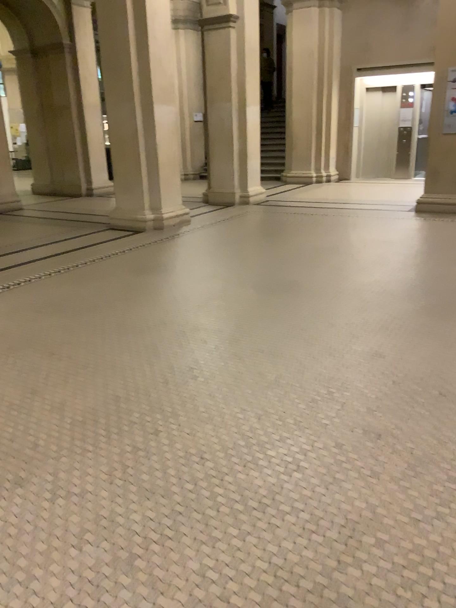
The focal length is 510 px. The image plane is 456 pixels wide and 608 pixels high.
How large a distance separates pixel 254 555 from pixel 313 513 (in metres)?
0.30

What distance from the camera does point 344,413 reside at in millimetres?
2527

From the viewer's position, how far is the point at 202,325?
3729mm

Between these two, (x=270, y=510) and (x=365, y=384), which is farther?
(x=365, y=384)

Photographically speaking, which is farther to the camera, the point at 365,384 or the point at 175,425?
the point at 365,384

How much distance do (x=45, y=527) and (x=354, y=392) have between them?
1643 millimetres

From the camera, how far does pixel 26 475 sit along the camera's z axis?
215 cm

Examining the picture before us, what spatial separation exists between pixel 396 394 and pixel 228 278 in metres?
2.44

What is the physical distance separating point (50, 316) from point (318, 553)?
2.98 metres

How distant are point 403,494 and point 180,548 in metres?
0.88

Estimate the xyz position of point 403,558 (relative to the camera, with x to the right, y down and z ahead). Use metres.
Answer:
(0.59, 0.87, 1.68)

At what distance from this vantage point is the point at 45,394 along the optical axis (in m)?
2.82

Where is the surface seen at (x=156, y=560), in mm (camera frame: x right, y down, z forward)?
(-237, 888, 1706)

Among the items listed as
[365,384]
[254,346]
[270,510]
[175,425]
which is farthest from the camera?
[254,346]

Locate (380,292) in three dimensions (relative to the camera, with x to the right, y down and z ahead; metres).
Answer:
(1.29, -0.04, 4.28)

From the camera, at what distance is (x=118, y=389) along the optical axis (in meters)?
2.84

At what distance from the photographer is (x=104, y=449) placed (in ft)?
7.58

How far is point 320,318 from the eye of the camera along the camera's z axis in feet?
12.4

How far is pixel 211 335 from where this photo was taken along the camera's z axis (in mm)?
3555

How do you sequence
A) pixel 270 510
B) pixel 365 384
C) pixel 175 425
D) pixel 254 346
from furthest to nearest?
pixel 254 346 > pixel 365 384 > pixel 175 425 > pixel 270 510

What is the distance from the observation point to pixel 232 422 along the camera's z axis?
8.17 ft

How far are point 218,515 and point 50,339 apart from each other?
2.14 metres
